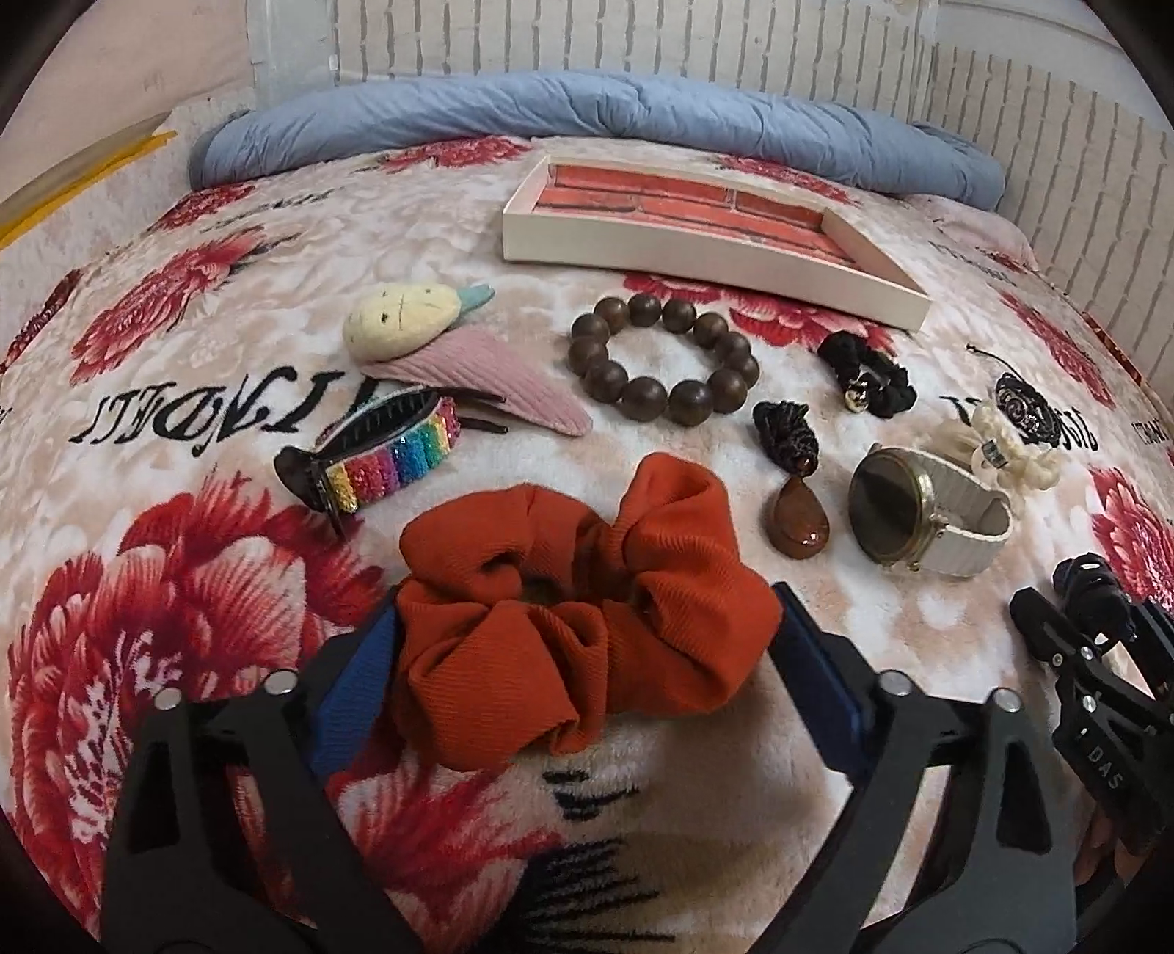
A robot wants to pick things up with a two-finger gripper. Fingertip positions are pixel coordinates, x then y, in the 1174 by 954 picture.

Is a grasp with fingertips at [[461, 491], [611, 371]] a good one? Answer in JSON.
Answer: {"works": false, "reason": "slips"}

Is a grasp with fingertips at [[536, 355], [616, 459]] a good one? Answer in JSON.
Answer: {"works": false, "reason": "slips"}

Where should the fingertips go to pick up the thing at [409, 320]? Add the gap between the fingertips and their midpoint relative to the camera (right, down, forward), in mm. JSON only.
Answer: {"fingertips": [[349, 381], [511, 313]], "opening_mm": 89, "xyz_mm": [-72, -59, 201]}

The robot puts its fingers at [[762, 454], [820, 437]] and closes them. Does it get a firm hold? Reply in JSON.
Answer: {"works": true}

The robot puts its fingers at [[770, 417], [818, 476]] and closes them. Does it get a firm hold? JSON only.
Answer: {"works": false, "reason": "finger_hits_object"}

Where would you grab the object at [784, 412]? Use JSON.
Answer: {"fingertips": [[748, 445], [821, 433]]}

